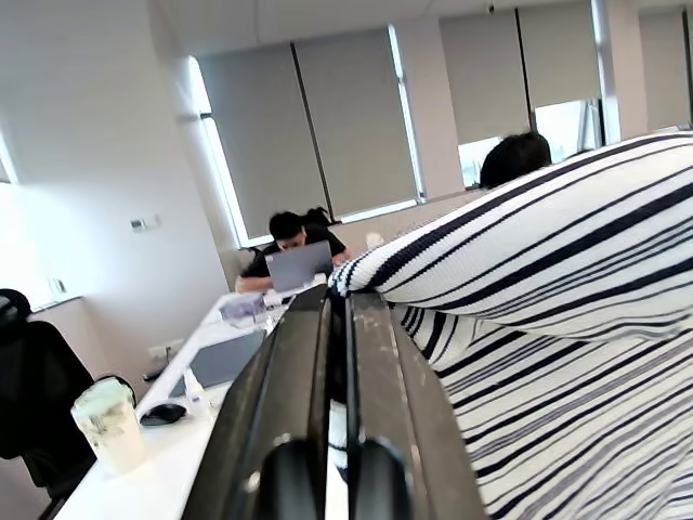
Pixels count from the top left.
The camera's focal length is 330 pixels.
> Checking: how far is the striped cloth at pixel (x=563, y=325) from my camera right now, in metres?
0.111
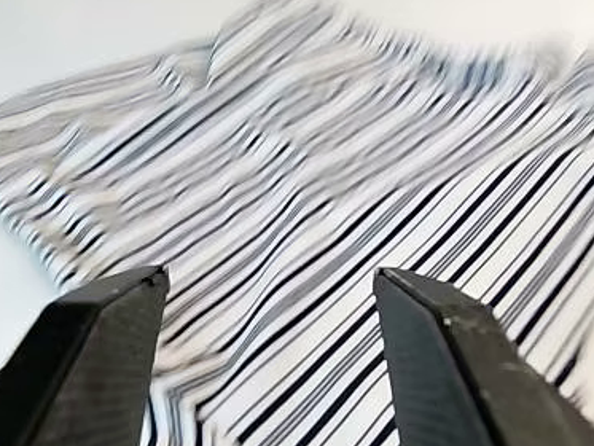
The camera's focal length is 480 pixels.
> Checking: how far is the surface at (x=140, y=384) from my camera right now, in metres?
0.084
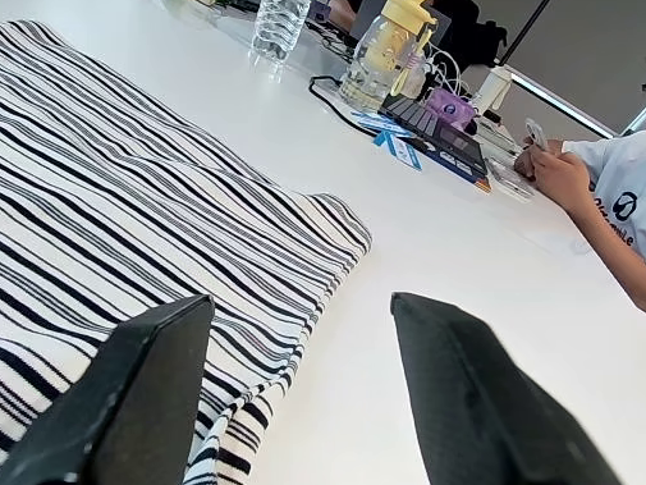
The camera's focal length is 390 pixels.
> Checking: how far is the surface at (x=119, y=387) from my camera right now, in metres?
0.057
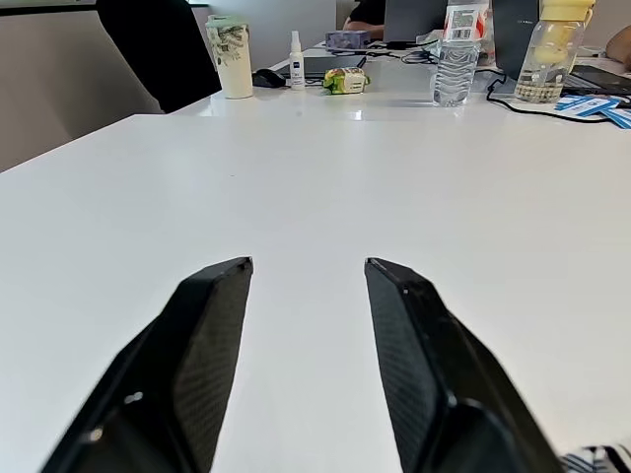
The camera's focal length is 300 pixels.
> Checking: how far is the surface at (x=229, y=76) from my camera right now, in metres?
0.685
